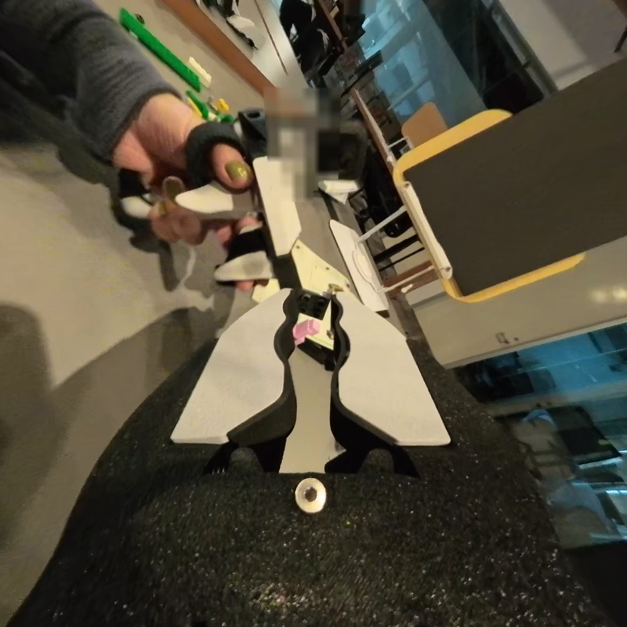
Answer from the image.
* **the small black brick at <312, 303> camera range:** 5in
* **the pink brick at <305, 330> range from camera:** 12in
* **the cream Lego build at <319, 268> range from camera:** 17in
